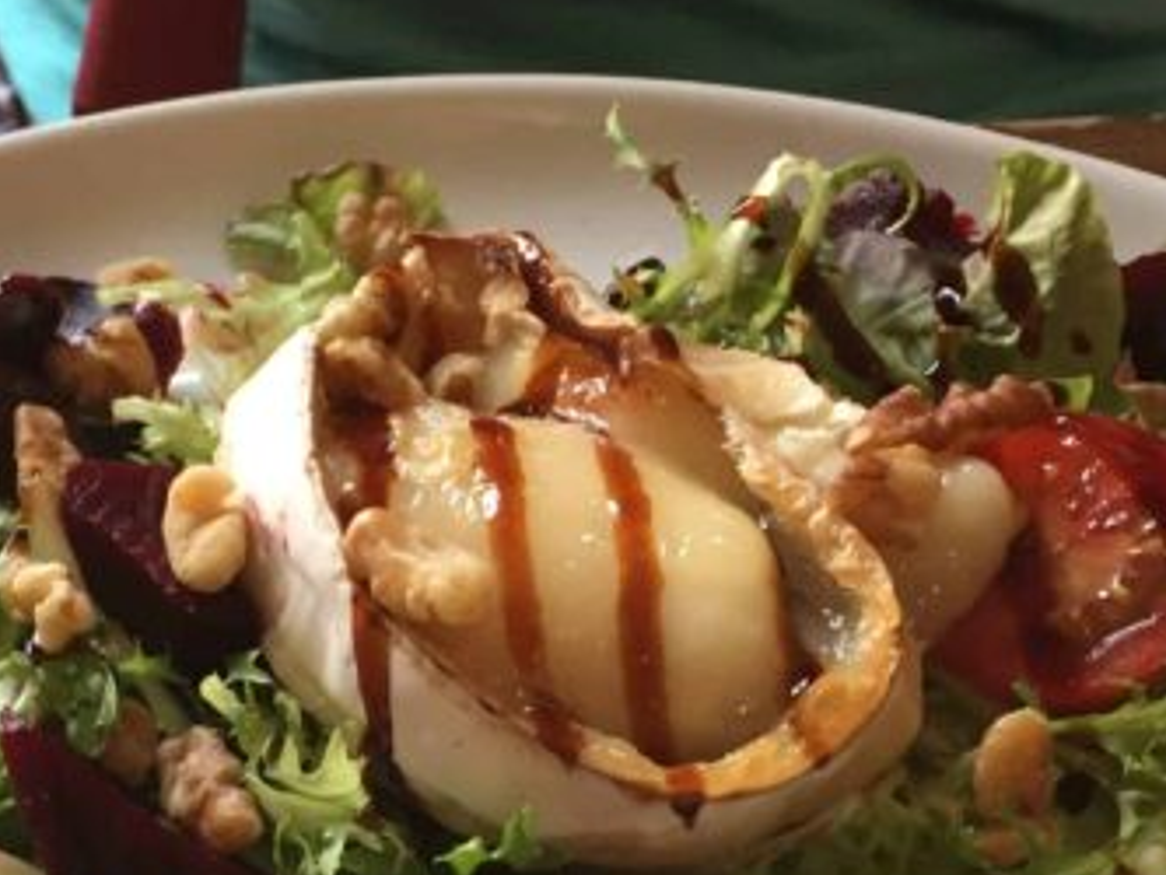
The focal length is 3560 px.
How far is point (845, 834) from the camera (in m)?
0.387
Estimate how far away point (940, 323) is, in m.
0.441
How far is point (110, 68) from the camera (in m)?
0.500
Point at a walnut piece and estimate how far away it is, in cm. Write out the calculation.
Position in the image: (950, 414)
Endpoints: (845, 442), (1055, 400)
Apparent size = √((1055 − 845)² + (442 − 400)²) = 214 px
Real size ≈ 2.4 cm
Distance from the camera = focal length × real size / apparent size = 3560 × 2.4 / 214 = 39.9 cm
